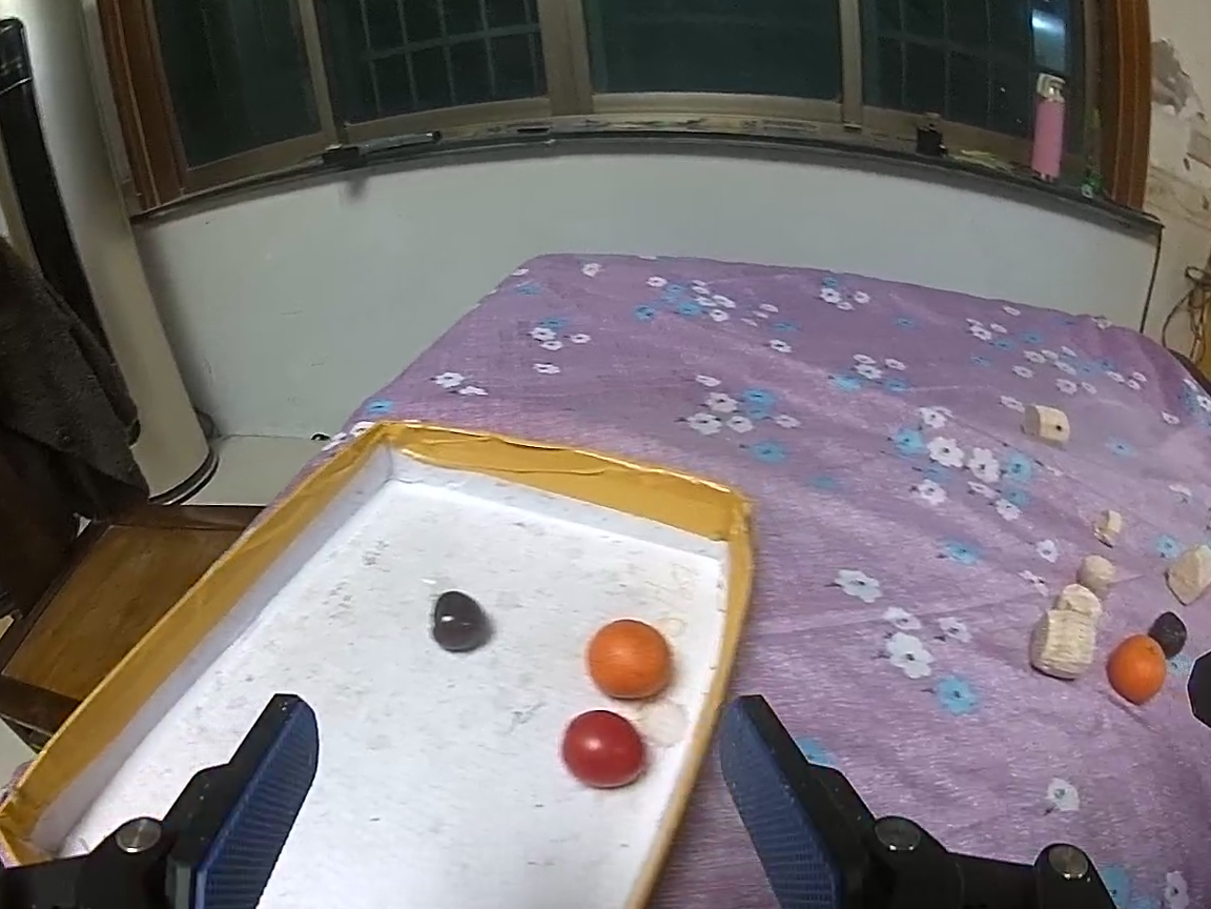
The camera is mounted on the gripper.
If the only one of the dark coat and the tower fan left unmoved is the one nearest the lens, is the tower fan left unmoved?
no

Measuring sideways from the dark coat, which edge of the frame, right or left, could a ruler reach in the shortest distance?
left

If the dark plum and the dark coat were lined up directly in front of the lens without changing how far each is from it, which would stay fully visible, the dark plum or the dark coat?
the dark plum

If a sonar at the camera pinged, whose echo would come back first, the tower fan or the dark plum?
the dark plum

If y counts upward from the bottom of the image, does min(y of the tower fan, y of the red tomato at (602, 747)) equal the y of the tower fan?
no

If this photo were printed on thin paper and held up to a light, would the dark coat look to the right or left of the red tomato at (602, 747) when seen from the front?
left

